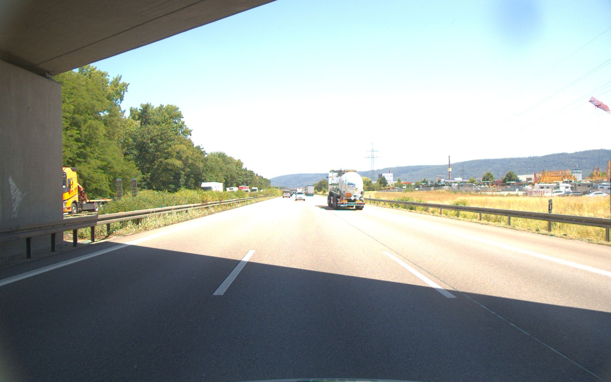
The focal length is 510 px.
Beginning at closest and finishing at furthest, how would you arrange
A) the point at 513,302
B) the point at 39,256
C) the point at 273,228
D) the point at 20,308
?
1. the point at 20,308
2. the point at 513,302
3. the point at 39,256
4. the point at 273,228

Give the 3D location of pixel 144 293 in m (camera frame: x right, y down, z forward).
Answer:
(-2.44, 1.48, 7.56)

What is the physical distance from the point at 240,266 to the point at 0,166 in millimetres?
6643

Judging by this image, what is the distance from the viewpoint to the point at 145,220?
19.5 metres

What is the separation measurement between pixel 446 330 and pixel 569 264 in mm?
6948

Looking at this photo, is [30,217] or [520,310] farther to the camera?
[30,217]

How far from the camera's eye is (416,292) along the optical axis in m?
7.83

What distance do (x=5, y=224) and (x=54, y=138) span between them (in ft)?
11.0

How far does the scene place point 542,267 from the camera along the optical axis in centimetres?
1083

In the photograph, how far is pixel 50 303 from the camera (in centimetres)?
690

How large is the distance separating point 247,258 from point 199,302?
4.69 m

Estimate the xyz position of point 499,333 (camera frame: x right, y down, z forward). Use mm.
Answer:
(2083, 1522, 5656)

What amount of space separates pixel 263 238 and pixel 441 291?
918 cm

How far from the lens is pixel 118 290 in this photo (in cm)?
783

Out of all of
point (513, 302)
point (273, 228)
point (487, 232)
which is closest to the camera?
point (513, 302)

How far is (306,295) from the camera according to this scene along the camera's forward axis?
7555 mm

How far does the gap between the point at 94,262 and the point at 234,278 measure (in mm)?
3648

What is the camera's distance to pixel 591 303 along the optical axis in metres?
7.20

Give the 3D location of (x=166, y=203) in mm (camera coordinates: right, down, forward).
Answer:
(-7020, 716, 25068)

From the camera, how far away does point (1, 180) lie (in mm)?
12287

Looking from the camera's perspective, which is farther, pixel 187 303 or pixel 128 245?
pixel 128 245

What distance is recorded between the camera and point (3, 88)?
12.4 meters
